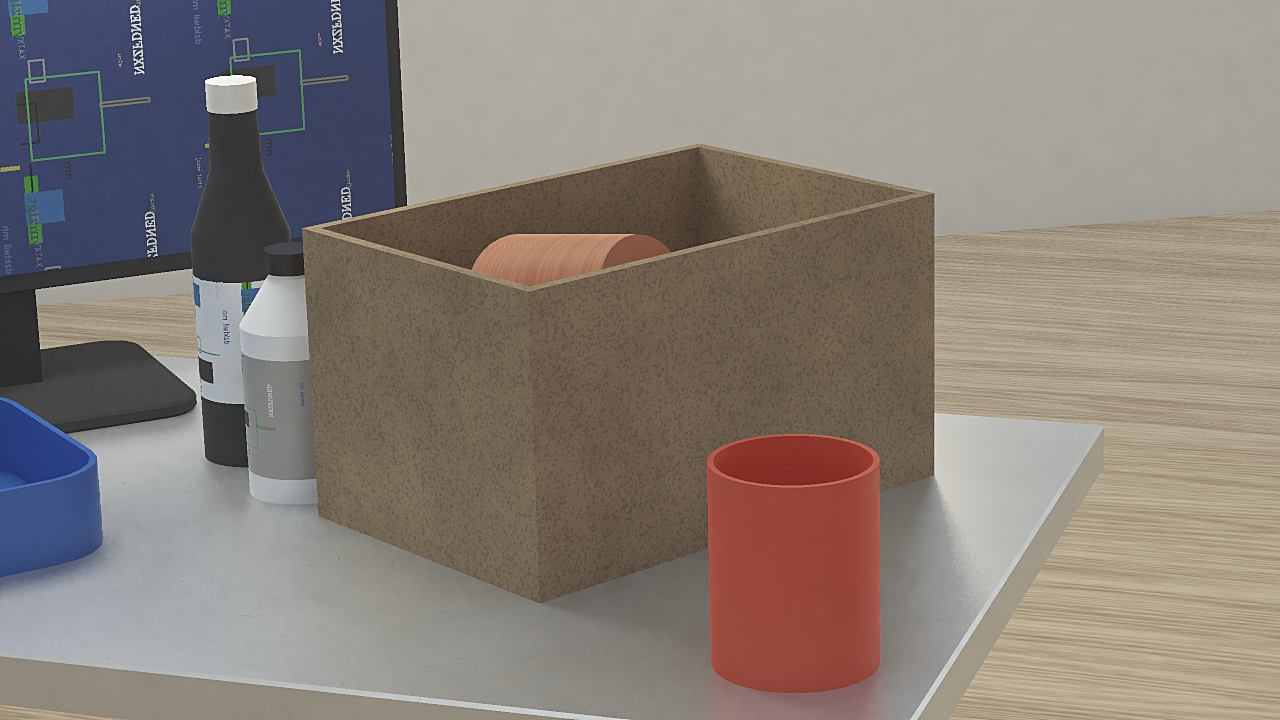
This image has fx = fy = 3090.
pixel [657, 307] distance to camera ... 5ft
distant one of the bottle at [230, 258], the mug at [794, 562] ... The bottle
camera range to pixel [642, 166] ... 6ft
